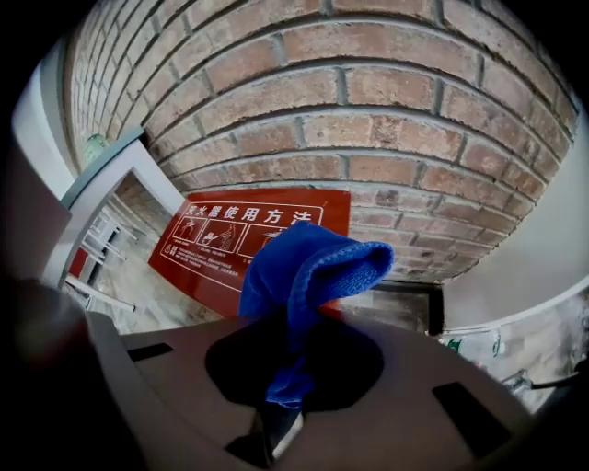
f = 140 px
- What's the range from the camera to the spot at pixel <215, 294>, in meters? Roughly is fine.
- 0.14 meters
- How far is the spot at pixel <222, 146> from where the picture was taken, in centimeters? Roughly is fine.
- 22 centimeters
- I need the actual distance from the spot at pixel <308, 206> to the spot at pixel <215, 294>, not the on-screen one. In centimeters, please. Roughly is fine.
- 16 centimeters
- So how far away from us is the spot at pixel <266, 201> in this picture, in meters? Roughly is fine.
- 0.20 meters
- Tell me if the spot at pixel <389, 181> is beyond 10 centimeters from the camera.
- yes
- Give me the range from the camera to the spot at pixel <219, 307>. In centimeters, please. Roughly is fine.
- 14 centimeters
